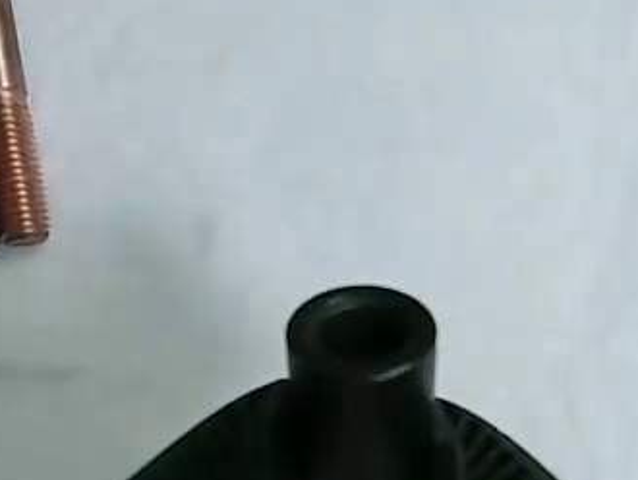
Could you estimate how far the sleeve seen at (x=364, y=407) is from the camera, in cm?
11.2 centimetres.
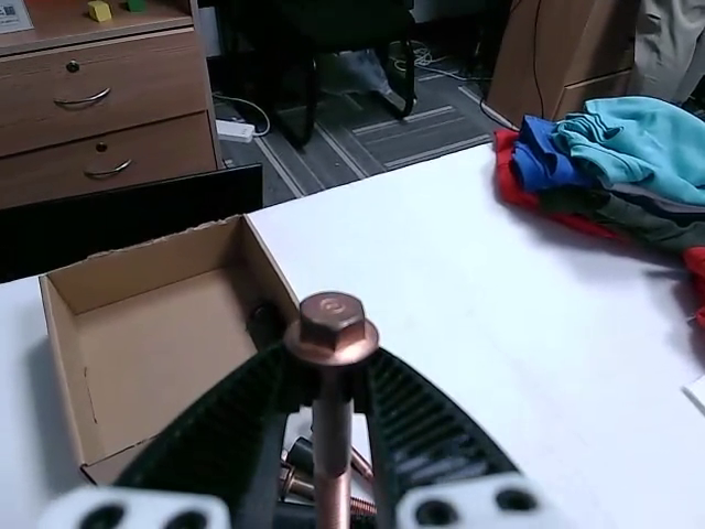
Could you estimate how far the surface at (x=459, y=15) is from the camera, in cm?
242.4 centimetres.
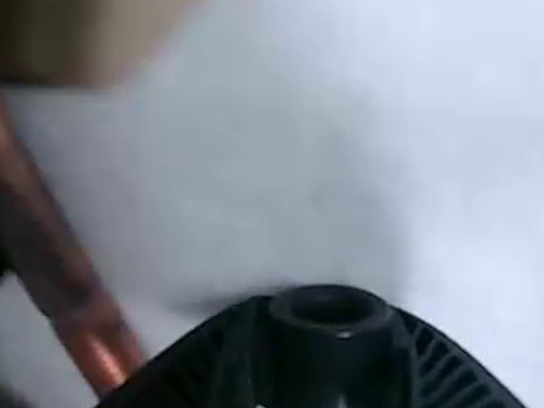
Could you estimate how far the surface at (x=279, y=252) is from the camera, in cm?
11.4 centimetres.
